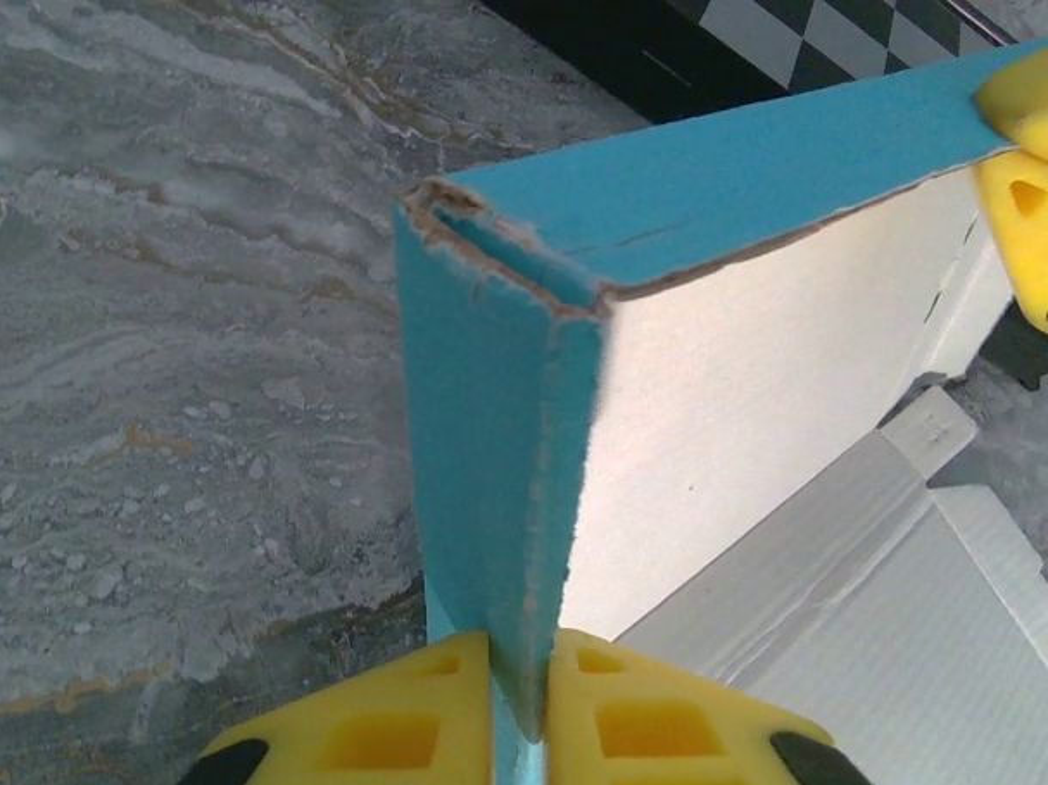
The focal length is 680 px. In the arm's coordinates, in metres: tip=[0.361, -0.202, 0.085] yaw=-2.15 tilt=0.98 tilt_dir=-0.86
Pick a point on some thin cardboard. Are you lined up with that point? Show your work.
Thin cardboard: at (881, 608)
Spot straight below the gripper: (397, 706)
Error right in the picture ≈ 0.155 m
Error up in the picture ≈ 0.033 m
Picture right, in the arm's axes = (cos(yaw), sin(yaw)) = (cos(-2.15), sin(-2.15)) = (-0.547, -0.837)
Picture up, in the arm's axes = (-sin(yaw), cos(yaw)) = (0.837, -0.547)
Move = error right × picture right + error up × picture up = 0.155 × (-0.547, -0.837) + 0.033 × (0.837, -0.547) = (-0.057, -0.148) m
Goal = tip + move = (0.361, -0.202) + (-0.057, -0.148) = (0.304, -0.350) m
Length of the move = √((-0.057)² + (-0.148)²) = 0.159 m
Lined up (within 0.02 m)? 0.159 ≥ 0.02, so no
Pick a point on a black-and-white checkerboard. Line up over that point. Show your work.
Black-and-white checkerboard: at (812, 43)
Spot straight below the gripper: (397, 706)
Error right in the picture ≈ 0.137 m
Error up in the picture ≈ 0.241 m
Picture right, in the arm's axes = (cos(yaw), sin(yaw)) = (cos(-2.15), sin(-2.15)) = (-0.547, -0.837)
Picture up, in the arm's axes = (-sin(yaw), cos(yaw)) = (0.837, -0.547)
Move = error right × picture right + error up × picture up = 0.137 × (-0.547, -0.837) + 0.241 × (0.837, -0.547) = (0.127, -0.246) m
Goal = tip + move = (0.361, -0.202) + (0.127, -0.246) = (0.488, -0.448) m
Length of the move = √(0.127² + (-0.246)²) = 0.277 m
Already lined up (within 0.02 m)? 0.277 ≥ 0.02, so no
